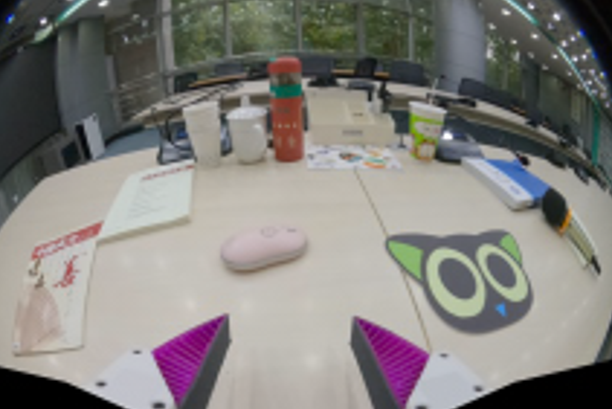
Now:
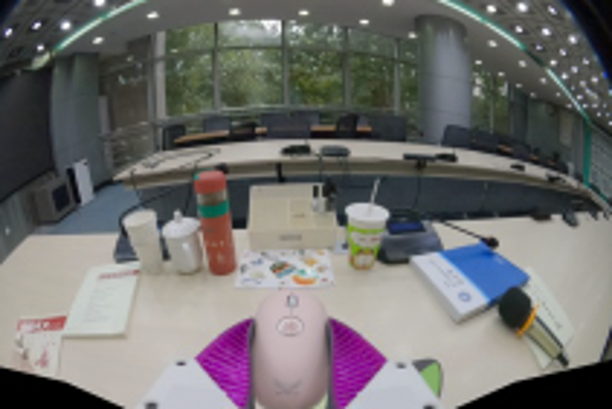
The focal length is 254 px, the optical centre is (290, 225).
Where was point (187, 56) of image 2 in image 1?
[193, 10]
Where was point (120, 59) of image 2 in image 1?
[124, 19]
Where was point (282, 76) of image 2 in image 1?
[294, 25]
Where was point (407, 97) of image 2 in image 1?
[419, 52]
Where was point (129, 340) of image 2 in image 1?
[193, 225]
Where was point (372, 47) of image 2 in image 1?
[384, 2]
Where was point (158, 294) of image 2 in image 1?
[221, 181]
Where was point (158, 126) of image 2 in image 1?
[167, 76]
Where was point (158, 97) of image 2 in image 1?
[166, 49]
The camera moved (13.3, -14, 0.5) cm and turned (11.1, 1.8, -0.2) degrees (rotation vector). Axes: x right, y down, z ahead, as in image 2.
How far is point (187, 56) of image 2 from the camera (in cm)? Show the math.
Same point in image 1: (193, 10)
Lens distortion: too large to triangulate
Depth ≈ 397.7 cm
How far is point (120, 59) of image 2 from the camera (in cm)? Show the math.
Same point in image 1: (124, 19)
Lens distortion: too large to triangulate
Depth ≈ 350.1 cm
